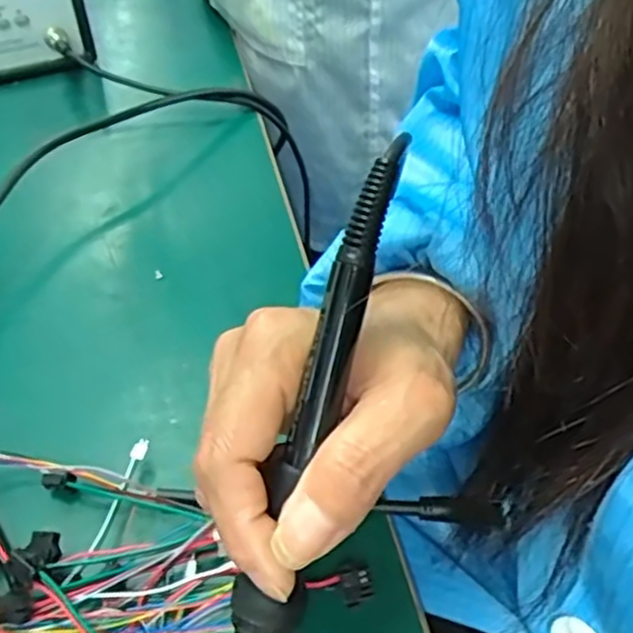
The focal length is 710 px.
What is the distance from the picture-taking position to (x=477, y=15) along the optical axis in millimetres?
266

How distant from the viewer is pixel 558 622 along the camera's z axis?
9.81 inches

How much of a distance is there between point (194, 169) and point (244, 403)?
13.00 inches

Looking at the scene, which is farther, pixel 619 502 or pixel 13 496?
pixel 13 496

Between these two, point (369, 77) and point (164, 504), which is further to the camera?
point (369, 77)

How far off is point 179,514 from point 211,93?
328 mm

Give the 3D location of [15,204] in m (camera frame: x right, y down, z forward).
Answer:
(-0.178, -0.066, 0.414)

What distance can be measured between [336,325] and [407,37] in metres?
0.418

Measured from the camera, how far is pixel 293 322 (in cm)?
22.0

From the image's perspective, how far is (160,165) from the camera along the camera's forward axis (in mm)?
495

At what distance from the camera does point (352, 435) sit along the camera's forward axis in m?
0.205

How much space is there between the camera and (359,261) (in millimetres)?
208

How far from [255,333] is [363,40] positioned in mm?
398

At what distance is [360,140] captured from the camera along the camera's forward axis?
608mm

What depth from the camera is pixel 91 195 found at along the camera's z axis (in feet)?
1.492

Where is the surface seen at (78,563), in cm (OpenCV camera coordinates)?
(-9.0, 9.3, 27.5)

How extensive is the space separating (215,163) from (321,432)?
1.117 feet

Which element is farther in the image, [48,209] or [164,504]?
[48,209]

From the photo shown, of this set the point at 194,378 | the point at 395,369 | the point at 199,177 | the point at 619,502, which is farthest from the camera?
the point at 199,177

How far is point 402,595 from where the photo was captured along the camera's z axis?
0.920 feet

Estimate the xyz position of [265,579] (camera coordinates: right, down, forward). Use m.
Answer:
(-0.014, 0.072, 0.202)

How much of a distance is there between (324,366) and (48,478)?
0.534 feet

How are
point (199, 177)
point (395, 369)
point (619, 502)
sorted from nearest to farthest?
1. point (619, 502)
2. point (395, 369)
3. point (199, 177)
